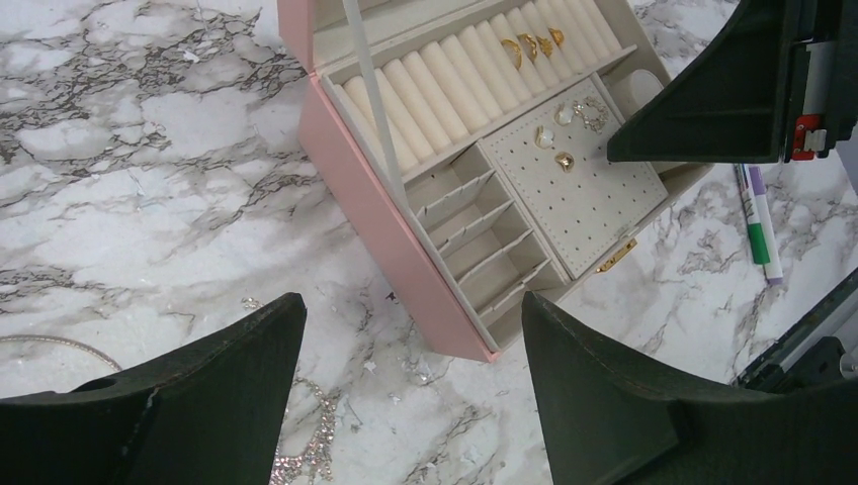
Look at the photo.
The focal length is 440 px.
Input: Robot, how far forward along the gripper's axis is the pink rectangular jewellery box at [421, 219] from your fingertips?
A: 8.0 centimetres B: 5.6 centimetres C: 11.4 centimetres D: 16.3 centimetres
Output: A
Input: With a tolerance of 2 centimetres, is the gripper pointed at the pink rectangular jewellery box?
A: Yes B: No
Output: B
